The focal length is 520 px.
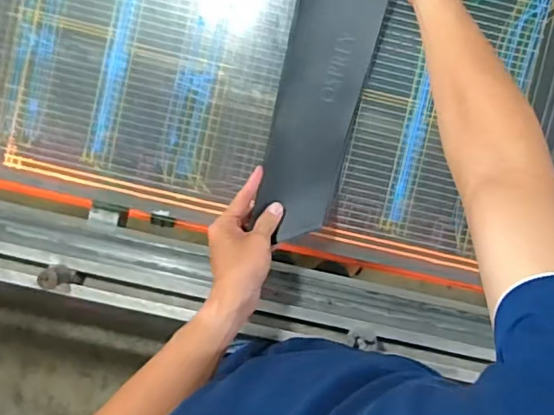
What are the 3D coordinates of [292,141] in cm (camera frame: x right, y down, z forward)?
(2.2, -8.7, 67.4)

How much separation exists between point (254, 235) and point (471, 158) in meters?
0.268

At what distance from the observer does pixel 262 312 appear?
699 mm

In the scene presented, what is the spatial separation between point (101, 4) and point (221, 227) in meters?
0.345

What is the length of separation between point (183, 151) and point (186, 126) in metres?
0.033

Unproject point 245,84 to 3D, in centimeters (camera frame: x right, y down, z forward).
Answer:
(-3.9, -16.2, 68.3)

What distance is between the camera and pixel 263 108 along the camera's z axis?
2.246 feet

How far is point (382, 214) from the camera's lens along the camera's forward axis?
680 mm

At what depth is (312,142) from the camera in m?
0.671

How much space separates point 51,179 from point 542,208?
24.45 inches

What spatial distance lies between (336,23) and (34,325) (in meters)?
1.372

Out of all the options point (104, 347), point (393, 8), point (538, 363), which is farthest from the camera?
point (104, 347)

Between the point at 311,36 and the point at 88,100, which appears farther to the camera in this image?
the point at 88,100

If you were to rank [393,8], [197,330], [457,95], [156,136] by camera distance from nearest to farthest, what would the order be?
1. [457,95]
2. [197,330]
3. [393,8]
4. [156,136]

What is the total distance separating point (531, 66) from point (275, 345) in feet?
1.605

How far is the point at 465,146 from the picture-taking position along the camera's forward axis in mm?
448

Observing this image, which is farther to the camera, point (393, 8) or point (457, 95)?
point (393, 8)

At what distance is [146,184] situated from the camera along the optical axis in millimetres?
723

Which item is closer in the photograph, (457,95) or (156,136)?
(457,95)

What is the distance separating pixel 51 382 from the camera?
1.657m

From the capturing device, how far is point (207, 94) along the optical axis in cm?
69.2

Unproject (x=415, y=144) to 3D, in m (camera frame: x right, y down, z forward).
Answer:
(0.184, -0.084, 0.665)

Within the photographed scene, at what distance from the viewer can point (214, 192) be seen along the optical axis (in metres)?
0.709
